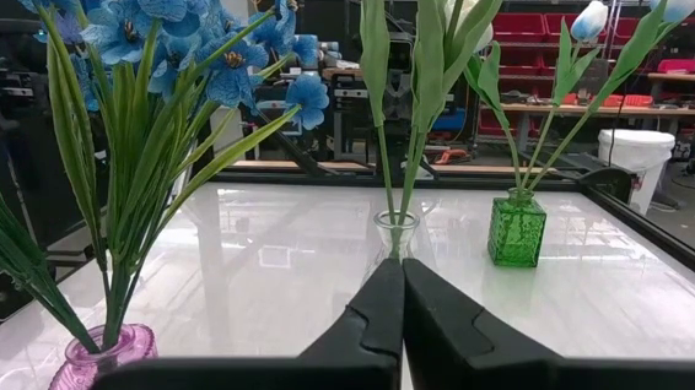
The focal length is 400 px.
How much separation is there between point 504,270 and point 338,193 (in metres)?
0.340

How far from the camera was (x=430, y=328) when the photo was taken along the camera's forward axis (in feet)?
0.239

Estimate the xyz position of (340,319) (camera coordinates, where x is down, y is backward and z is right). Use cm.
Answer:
(2.2, -6.9, -0.1)

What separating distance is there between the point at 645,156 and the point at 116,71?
10.142 ft

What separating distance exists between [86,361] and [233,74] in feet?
0.548

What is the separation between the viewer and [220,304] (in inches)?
15.67

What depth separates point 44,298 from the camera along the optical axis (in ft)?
0.673

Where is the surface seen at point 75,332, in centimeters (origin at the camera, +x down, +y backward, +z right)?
(7.4, -21.5, -14.5)

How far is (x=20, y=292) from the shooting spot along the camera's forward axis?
1.283ft

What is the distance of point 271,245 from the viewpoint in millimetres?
521

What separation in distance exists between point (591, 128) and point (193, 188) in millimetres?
3519

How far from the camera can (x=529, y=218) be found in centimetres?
44.2

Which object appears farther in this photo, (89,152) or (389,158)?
(389,158)

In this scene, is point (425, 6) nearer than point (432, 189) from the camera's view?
Yes

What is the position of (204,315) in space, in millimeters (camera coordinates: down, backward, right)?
(116, -381, -137)

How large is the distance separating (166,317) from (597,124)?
345.2 centimetres

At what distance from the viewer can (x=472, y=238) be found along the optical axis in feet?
1.760

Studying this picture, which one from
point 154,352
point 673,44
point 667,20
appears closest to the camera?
point 154,352

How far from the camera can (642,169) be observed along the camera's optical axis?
2520 millimetres

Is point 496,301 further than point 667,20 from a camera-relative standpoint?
Yes

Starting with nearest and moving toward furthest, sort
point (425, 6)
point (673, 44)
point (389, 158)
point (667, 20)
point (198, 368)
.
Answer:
point (198, 368), point (425, 6), point (667, 20), point (389, 158), point (673, 44)

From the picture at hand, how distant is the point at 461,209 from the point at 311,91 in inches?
17.36

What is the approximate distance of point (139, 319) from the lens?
377mm
